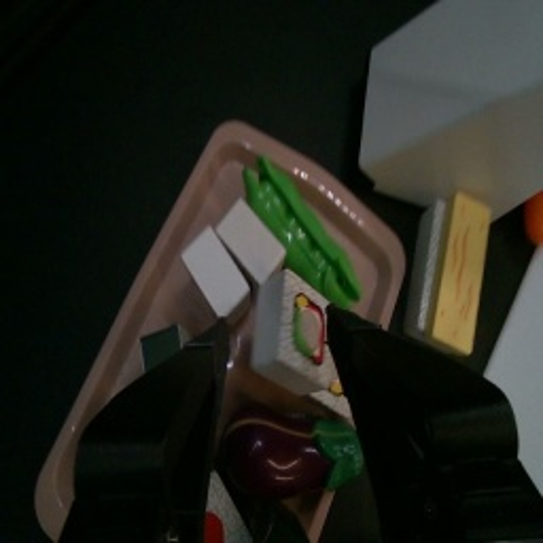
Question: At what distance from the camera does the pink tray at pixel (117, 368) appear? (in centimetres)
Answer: 21.2 centimetres.

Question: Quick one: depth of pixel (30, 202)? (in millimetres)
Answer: 231 millimetres.

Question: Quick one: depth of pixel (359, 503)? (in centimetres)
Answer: 22.1 centimetres.

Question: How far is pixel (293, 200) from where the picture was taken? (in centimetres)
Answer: 21.9 centimetres.

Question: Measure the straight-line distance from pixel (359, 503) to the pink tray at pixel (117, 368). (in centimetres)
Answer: 17.3 centimetres.

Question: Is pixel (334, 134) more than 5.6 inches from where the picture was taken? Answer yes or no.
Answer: Yes.

